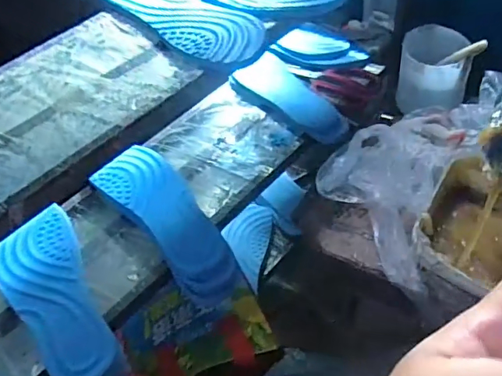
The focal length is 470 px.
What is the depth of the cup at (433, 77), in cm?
63.6
